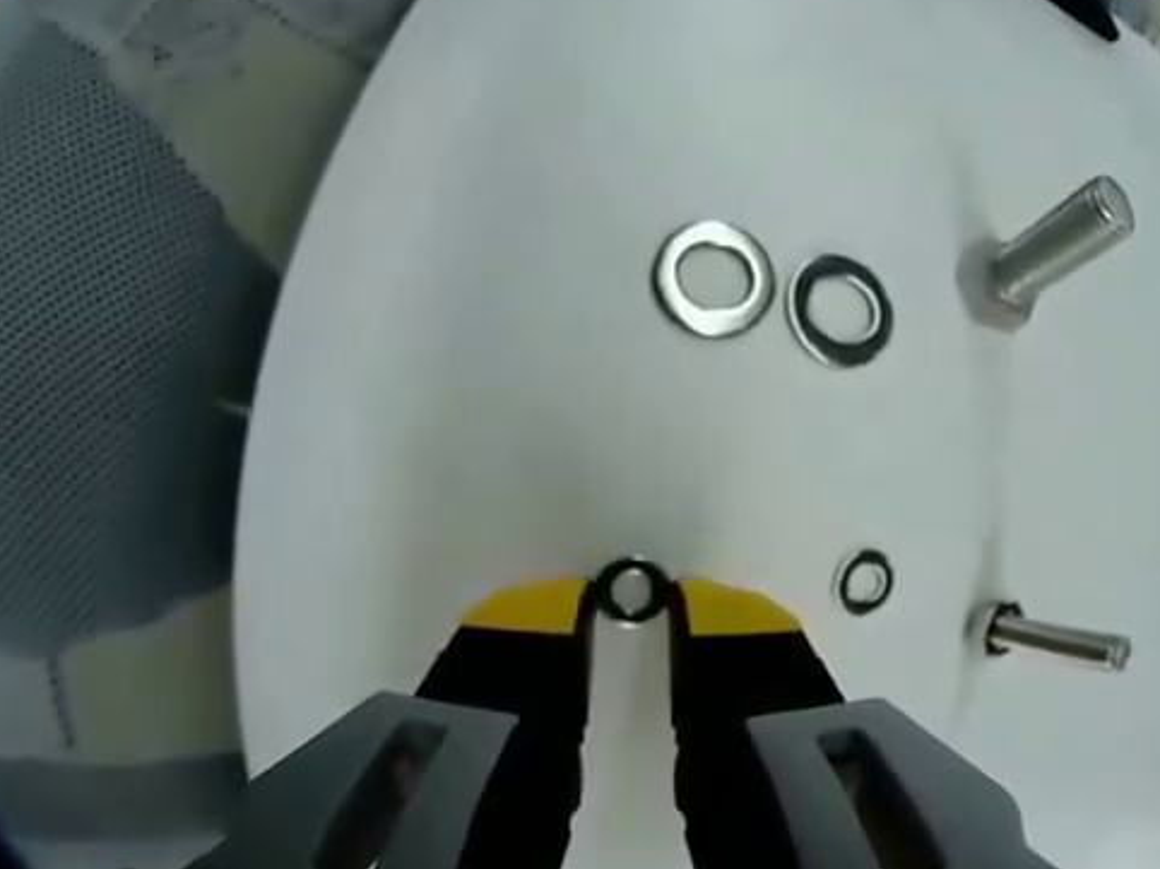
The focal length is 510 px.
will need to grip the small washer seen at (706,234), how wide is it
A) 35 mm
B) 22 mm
A
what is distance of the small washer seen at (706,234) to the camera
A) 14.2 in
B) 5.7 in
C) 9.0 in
B
